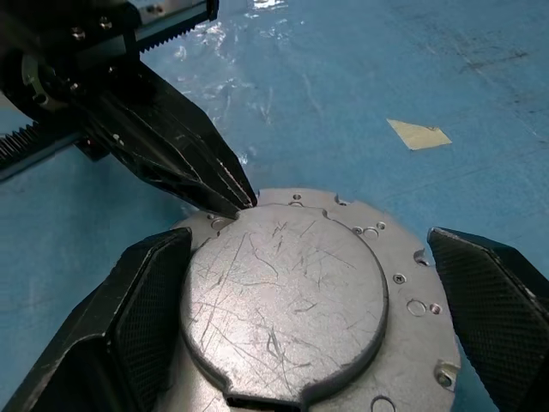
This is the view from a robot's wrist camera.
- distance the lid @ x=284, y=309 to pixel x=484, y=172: 143 millimeters
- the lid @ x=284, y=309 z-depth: 79 millimeters
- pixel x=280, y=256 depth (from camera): 90 millimeters
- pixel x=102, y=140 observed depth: 122 millimeters
